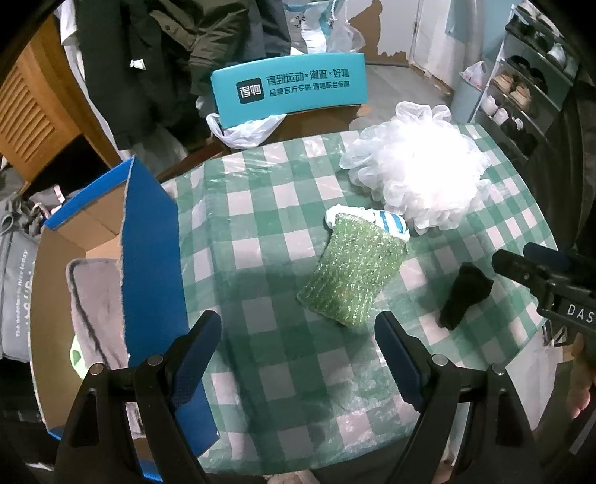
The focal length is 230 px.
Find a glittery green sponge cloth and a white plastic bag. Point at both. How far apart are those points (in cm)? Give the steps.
Glittery green sponge cloth: pixel (352, 273), depth ≈ 22.1 cm
White plastic bag: pixel (242, 128), depth ≈ 42.4 cm
Difference across the image ≈ 32.9 cm
Depth difference = 42.4 - 22.1 = 20.3 cm
Straight-line distance = √(difference across the image² + depth difference²) = √(32.9² + 20.3²) = 38.7 cm
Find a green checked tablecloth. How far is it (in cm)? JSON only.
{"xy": [283, 376], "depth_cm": 19.5}
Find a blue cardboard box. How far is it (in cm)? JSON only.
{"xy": [148, 253], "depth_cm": 18.4}
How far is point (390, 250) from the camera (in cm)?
20.9
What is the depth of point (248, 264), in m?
0.242
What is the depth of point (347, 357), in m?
0.207
